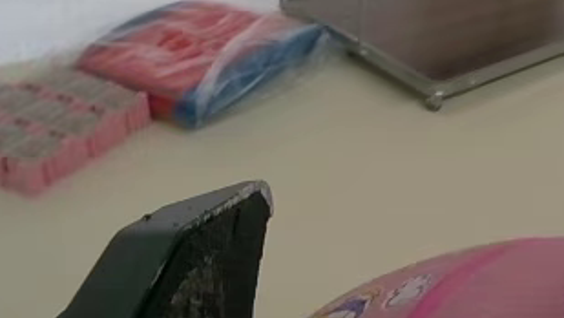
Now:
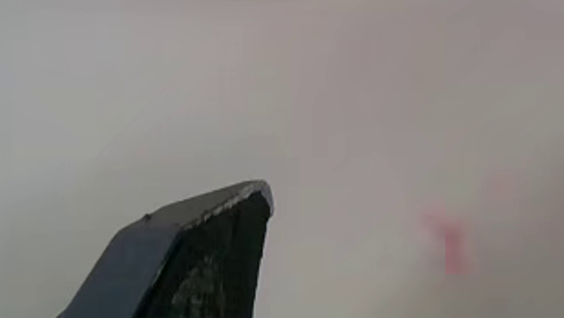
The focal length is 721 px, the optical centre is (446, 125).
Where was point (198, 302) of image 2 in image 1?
on the gripper
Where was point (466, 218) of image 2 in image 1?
out of view
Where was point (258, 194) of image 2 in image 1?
on the gripper
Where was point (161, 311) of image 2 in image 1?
on the gripper
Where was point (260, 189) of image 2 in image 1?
on the gripper
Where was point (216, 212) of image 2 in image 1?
on the gripper
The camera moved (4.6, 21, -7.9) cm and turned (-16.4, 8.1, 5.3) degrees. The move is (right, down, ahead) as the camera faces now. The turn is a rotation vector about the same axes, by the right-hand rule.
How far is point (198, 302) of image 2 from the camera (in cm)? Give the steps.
In image 1: it moves with the camera, so can't triangulate
Depth by eye ≈ 7.4 cm
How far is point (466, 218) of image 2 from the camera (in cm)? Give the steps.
In image 1: out of view, so can't triangulate
Depth by eye ≈ 18.8 cm
